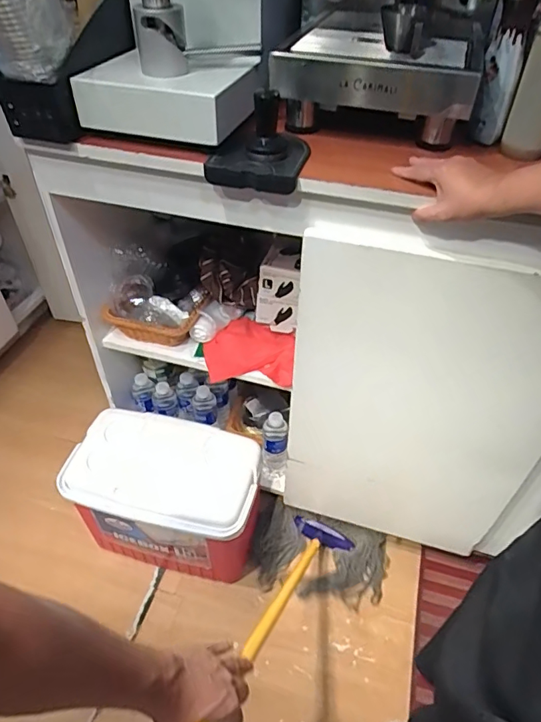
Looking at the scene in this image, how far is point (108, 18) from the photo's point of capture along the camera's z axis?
0.701 metres

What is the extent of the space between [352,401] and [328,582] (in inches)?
19.40

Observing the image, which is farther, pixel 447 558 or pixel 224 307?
pixel 447 558

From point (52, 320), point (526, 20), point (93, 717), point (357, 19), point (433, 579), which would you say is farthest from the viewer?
point (52, 320)

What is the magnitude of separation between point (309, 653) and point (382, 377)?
2.081 ft

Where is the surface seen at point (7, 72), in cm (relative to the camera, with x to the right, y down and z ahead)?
(-34.6, -37.9, 64.5)

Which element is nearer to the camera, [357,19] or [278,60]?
[278,60]

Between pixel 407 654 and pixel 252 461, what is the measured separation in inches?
21.08

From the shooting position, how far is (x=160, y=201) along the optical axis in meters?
0.758

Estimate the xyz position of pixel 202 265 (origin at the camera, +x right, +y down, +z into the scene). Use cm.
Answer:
(-13.9, -19.4, 100.1)

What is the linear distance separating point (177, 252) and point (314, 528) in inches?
28.96

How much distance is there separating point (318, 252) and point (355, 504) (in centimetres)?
67.1

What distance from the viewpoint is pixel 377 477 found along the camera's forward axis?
41.90 inches

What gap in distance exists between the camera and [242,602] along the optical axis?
1141 mm

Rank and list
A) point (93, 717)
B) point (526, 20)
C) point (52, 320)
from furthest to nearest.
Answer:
1. point (52, 320)
2. point (93, 717)
3. point (526, 20)

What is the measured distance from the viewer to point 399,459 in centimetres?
101.5

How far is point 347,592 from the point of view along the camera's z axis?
3.760ft

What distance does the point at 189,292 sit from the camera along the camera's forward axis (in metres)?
1.020

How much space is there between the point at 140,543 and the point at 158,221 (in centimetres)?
72.4

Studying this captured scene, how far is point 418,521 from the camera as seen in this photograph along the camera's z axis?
1.101 metres

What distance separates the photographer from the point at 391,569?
118.1 centimetres

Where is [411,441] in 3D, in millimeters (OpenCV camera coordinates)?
(278, 159, 970)

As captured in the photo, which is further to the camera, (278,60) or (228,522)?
(228,522)
